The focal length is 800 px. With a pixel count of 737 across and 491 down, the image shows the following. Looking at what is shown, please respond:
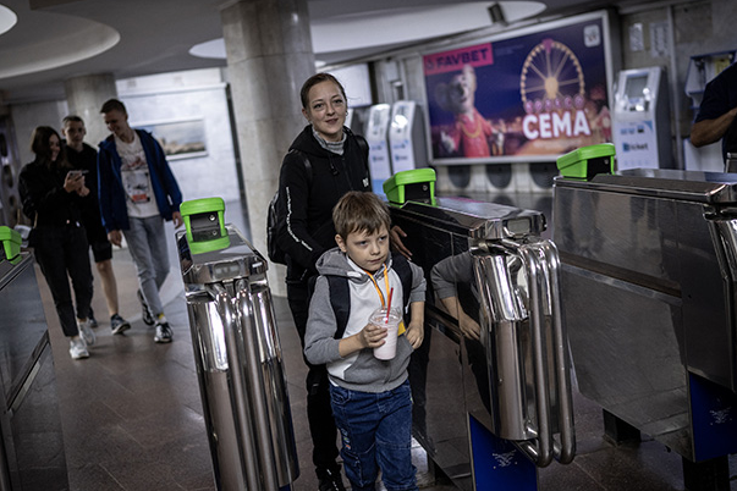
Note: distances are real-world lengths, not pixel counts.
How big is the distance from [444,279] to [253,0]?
16.6ft

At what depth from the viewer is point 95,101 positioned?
1241 centimetres

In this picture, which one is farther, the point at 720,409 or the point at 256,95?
the point at 256,95

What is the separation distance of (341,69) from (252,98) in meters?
9.69

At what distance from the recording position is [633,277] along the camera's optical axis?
3.10m

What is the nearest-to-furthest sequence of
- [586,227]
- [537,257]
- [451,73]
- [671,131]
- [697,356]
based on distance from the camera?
[537,257]
[697,356]
[586,227]
[671,131]
[451,73]

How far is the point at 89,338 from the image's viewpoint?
6.27 m

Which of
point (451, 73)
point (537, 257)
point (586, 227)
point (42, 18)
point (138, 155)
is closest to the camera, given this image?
point (537, 257)

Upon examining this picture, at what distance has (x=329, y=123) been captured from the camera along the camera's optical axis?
2978 millimetres

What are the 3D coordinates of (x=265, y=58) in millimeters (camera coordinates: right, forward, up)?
(-910, 7107, 1662)

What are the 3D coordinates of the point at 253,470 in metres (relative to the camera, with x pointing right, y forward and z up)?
(-0.32, 2.23, -0.63)

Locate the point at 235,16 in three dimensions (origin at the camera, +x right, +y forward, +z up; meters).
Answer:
(-1.20, 7.22, 2.06)

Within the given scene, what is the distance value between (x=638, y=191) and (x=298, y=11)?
4891 mm

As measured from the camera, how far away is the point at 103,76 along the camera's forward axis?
12389 millimetres

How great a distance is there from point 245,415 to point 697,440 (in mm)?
1671

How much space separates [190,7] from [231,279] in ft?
18.3

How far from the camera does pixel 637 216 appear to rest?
2.99 meters

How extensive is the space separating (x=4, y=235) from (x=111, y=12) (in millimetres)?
4597

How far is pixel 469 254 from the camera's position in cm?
245

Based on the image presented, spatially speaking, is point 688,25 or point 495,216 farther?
point 688,25

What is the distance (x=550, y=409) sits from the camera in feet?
7.62

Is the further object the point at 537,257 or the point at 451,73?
the point at 451,73

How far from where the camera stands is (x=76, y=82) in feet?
40.5
